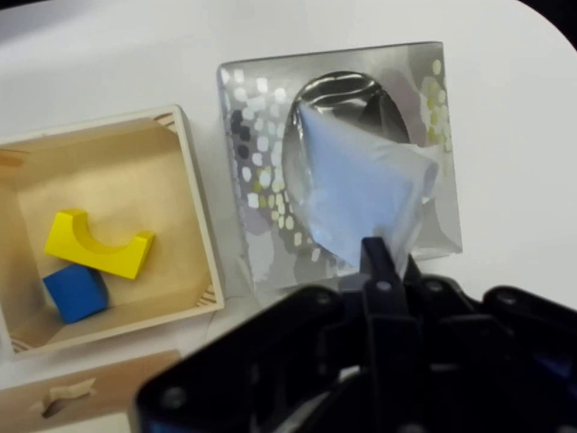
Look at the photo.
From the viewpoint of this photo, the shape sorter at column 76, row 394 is 27.8 cm away.
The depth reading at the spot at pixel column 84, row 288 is 31.1 cm.
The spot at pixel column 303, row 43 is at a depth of 34.1 cm.
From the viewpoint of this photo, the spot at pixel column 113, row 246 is 33.1 cm away.
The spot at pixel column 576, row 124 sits 38.8 cm from the camera.
